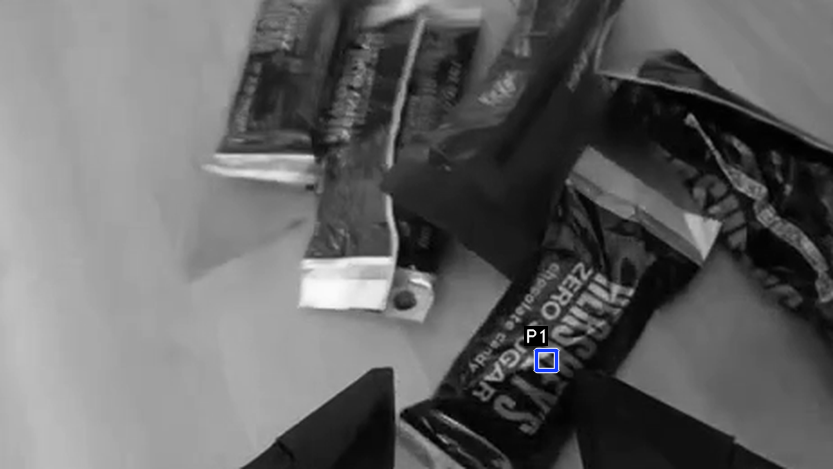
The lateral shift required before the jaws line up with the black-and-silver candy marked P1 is 1.1 centimeters to the right.
